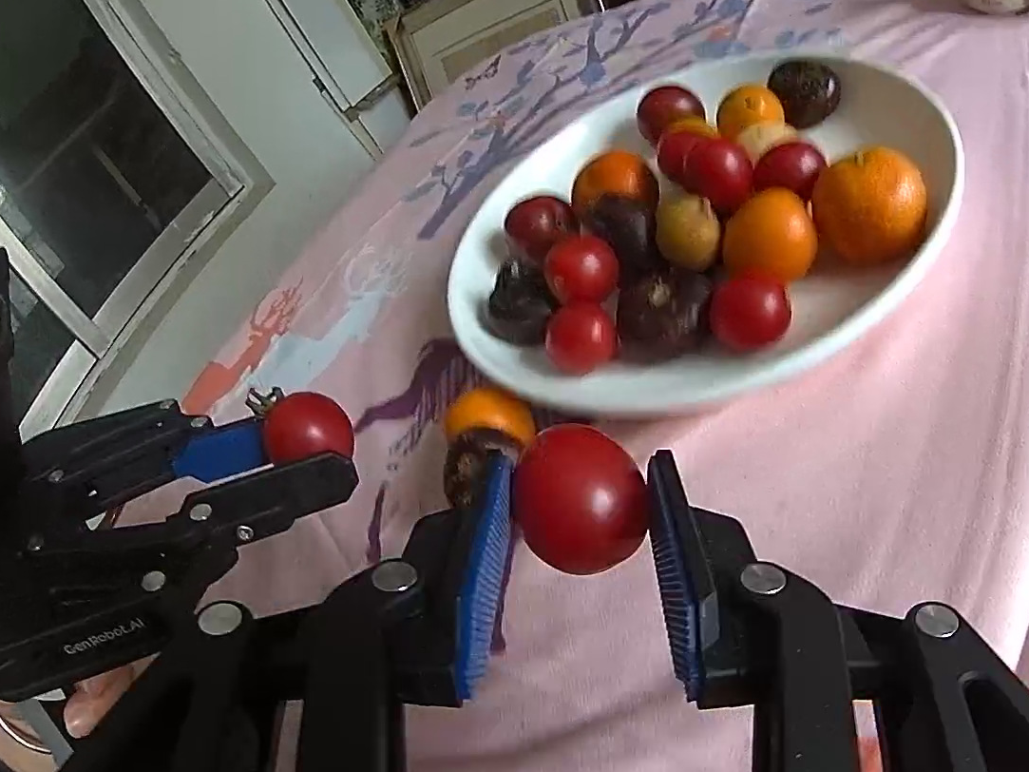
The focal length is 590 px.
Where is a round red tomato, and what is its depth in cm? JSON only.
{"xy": [304, 425], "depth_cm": 16.4}
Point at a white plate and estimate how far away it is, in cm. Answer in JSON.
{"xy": [886, 107], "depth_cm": 25.3}
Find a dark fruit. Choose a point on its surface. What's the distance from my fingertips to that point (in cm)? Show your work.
Where the fingertips would meet: at (586, 481), depth ≈ 12.9 cm
Dark fruit: at (663, 313), depth ≈ 22.1 cm
Ahead = object depth - fingertip depth = 22.1 - 12.9 = 9.2 cm
Right of the fingertips ≈ 3.0 cm
Down from the fingertips ≈ -3.9 cm
Total distance = √(ahead² + right² + down²) = √(9.2² + 3.0² + (-3.9)²) = 10.4 cm
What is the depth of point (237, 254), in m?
1.227
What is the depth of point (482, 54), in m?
1.368
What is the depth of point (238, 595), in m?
0.259
